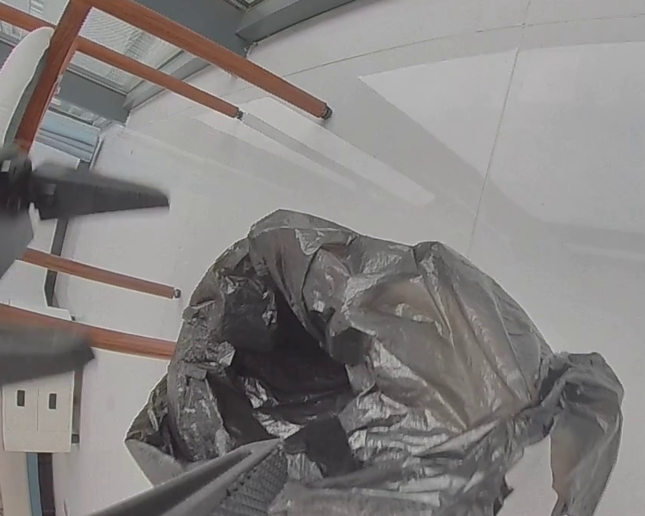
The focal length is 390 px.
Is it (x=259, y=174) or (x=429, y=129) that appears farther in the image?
(x=259, y=174)

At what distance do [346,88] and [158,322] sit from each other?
2.318 feet

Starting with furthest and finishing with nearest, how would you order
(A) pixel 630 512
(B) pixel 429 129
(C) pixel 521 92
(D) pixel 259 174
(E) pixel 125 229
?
(E) pixel 125 229
(D) pixel 259 174
(B) pixel 429 129
(C) pixel 521 92
(A) pixel 630 512

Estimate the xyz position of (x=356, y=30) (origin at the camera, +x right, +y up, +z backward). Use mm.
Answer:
(37, 394, -643)

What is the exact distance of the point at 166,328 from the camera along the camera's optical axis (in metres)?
0.946

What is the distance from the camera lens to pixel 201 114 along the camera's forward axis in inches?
43.37

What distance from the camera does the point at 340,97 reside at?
0.621 m

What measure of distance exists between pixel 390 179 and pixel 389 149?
0.145ft

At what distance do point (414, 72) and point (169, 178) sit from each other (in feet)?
2.821

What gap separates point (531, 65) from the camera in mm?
367

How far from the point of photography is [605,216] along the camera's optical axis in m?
0.280

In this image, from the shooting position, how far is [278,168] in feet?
2.315

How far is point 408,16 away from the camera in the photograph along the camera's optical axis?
21.63 inches

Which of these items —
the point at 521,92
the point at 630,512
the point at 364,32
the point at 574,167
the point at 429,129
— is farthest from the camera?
the point at 364,32

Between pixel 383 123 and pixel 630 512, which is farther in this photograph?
pixel 383 123

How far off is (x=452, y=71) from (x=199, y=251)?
63.7 centimetres

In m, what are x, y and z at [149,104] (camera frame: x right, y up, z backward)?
(-0.764, 0.627, -1.676)

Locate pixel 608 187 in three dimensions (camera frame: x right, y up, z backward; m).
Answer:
(0.246, 0.064, -0.282)

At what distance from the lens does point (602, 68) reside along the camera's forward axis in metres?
0.302

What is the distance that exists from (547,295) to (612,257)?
0.224 feet

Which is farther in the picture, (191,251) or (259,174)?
(191,251)

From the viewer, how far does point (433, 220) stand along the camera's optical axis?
42.9cm

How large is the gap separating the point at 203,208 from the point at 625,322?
85.4 centimetres
